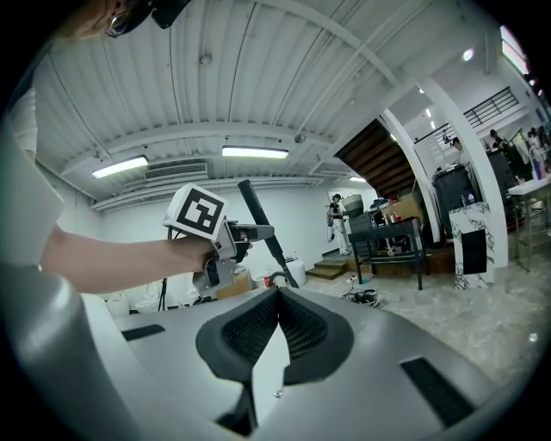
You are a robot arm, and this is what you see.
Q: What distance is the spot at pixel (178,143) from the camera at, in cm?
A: 221.1 cm
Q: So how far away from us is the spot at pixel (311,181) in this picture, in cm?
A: 472.0 cm
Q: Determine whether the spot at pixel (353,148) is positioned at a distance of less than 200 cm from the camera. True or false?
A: false
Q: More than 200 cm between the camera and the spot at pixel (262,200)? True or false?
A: true
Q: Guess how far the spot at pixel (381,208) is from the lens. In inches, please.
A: 125.7 in
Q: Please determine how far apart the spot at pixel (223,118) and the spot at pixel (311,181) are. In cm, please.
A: 357.9 cm
